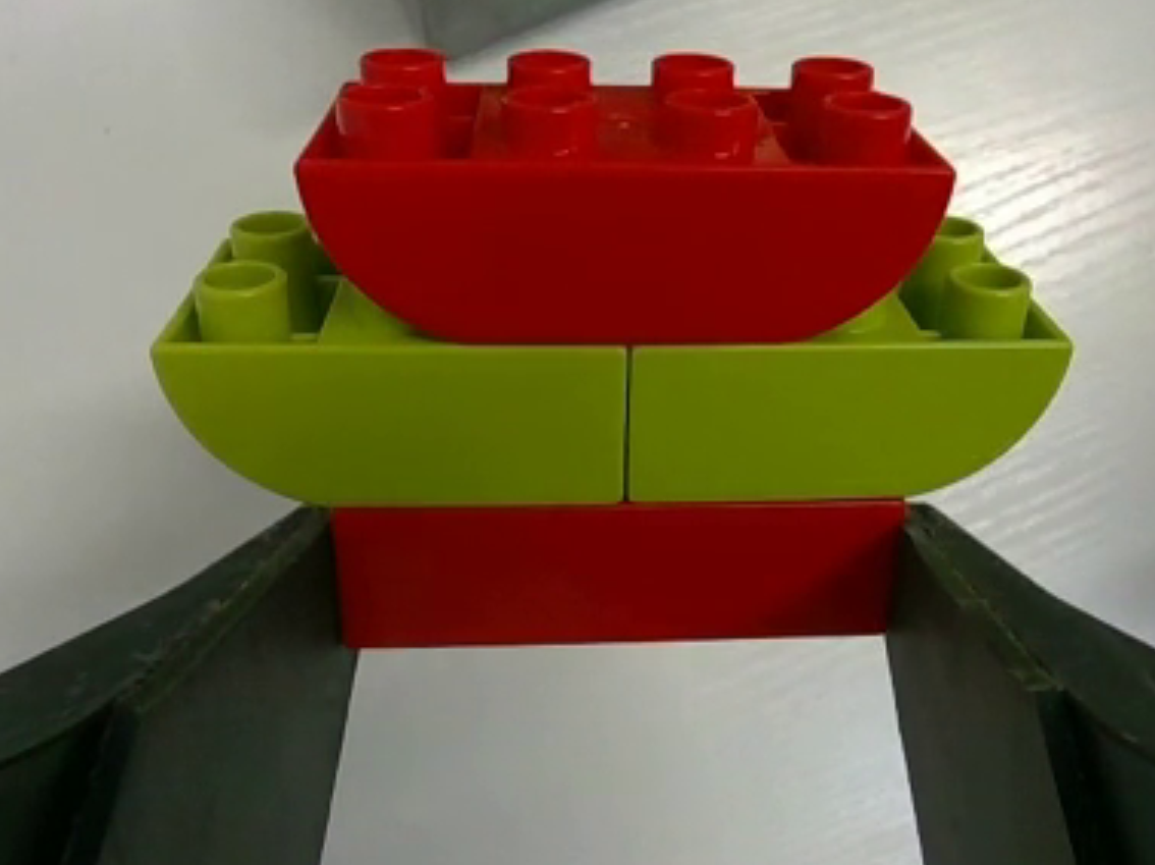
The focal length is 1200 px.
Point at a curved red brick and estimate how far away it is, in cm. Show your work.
Position in the image: (621, 197)
Opposite edges: (300, 197), (951, 197)
Size in pixels = 951 - 300 = 651 px
Actual size ≈ 6.1 cm
Distance = focal length × actual size / size in pixels = 1200 × 6.1 / 651 = 11.2 cm
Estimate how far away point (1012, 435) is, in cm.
13.1
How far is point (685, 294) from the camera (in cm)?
11.8
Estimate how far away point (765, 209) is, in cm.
11.3
